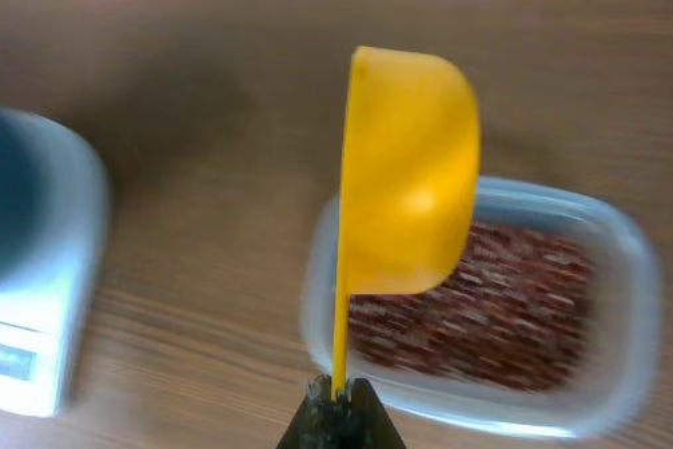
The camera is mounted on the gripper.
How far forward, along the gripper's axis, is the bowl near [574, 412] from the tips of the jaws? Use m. 0.076 m
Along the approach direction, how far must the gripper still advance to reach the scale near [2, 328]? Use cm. 19.3 cm
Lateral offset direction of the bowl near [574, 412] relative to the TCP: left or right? right
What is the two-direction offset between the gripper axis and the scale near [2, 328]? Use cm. left 26.2 cm, down 12.4 cm
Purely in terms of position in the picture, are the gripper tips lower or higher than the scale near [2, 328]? lower
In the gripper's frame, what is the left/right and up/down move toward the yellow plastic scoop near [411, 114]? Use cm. right 1.5 cm, up 5.6 cm
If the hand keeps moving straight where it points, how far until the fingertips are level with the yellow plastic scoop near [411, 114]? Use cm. 3.0 cm
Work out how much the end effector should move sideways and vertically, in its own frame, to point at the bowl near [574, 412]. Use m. right 0.104 m, down 0.083 m
